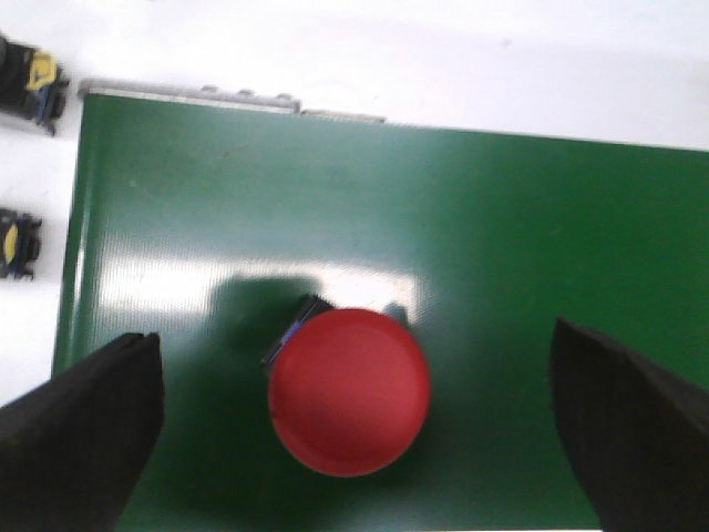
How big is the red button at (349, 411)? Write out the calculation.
Physical size ~ 3.9 cm
Opposite edges: (349, 309), (349, 476)
Size in pixels = 476 - 309 = 167 px
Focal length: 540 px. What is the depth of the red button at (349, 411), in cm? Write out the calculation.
Depth = focal length * physical size / size in pixels = 540 * 3.9 / 167 = 12.6 cm
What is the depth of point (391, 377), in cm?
13.1
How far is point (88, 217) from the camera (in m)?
0.193
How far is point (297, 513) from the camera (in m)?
0.192
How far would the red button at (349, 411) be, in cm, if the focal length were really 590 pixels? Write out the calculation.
Depth = focal length * physical size / size in pixels = 590 * 3.9 / 167 = 13.8 cm
